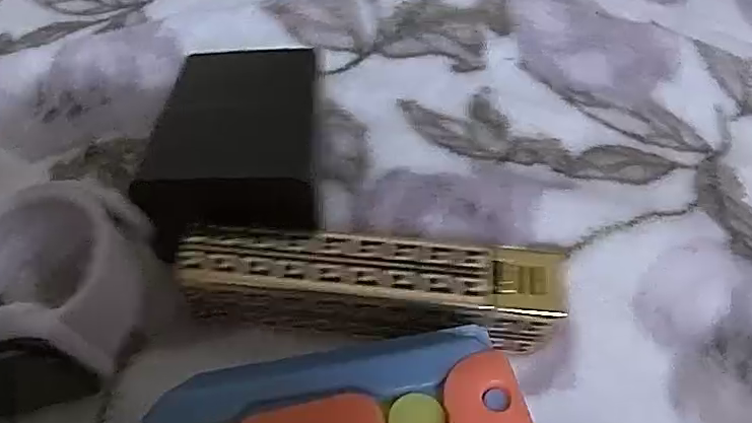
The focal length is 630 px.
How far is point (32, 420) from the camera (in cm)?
12.6
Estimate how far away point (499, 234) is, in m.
0.145
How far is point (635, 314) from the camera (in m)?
0.134
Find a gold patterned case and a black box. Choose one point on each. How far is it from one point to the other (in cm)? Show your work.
Gold patterned case: pixel (293, 280), depth ≈ 12.1 cm
Black box: pixel (231, 143), depth ≈ 12.8 cm
Offset in the image plane ≈ 3.2 cm
Depth offset = 12.8 - 12.1 = 0.7 cm
Straight-line distance = √(offset in the image plane² + depth offset²) = √(3.2² + 0.7²) = 3.3 cm
